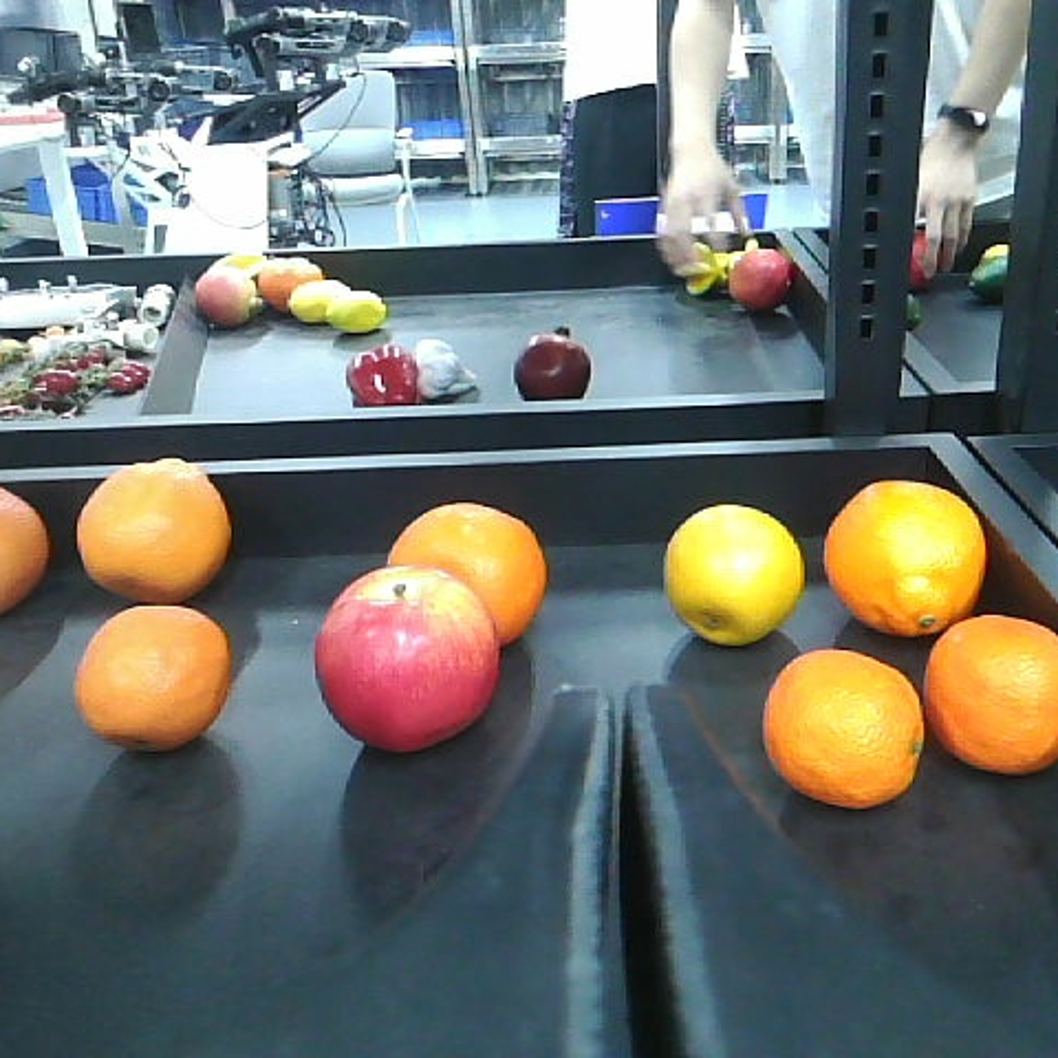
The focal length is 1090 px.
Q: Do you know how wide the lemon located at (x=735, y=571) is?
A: 8.2 centimeters
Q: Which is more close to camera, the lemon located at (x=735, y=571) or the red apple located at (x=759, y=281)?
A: the lemon
